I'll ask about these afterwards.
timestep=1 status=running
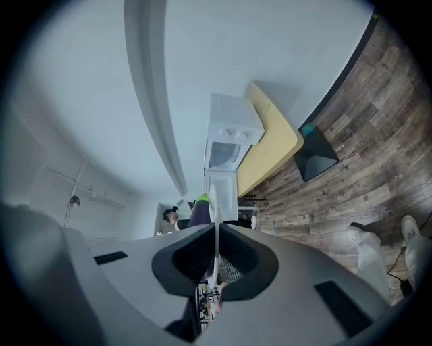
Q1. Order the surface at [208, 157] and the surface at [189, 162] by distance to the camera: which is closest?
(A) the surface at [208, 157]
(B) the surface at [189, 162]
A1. A

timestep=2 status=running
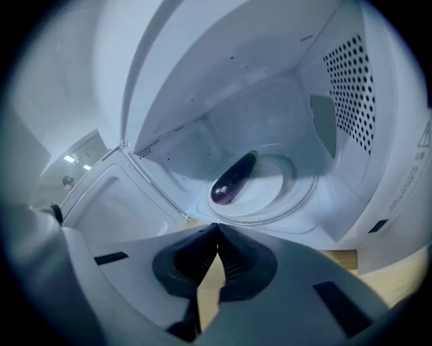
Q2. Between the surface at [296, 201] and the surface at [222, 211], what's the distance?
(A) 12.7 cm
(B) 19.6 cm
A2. A

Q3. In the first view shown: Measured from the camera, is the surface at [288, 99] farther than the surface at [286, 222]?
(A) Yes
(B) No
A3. B

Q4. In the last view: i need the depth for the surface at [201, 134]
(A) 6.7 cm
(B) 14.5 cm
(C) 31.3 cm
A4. C

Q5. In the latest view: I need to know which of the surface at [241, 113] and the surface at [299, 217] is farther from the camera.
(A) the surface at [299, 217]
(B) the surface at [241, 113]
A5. B

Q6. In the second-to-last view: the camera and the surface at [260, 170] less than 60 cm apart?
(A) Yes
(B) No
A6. A

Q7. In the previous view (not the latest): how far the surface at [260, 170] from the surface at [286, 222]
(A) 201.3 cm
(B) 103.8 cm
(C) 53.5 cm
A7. B

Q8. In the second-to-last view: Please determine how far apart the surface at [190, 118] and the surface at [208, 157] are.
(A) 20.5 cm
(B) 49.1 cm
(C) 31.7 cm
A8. B

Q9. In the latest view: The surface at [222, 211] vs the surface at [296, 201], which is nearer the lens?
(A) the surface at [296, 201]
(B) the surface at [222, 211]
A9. A

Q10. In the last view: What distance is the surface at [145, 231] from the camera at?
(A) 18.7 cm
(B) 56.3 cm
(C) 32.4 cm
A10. A

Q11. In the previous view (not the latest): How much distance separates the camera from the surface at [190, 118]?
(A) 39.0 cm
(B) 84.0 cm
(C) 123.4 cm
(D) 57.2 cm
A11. B

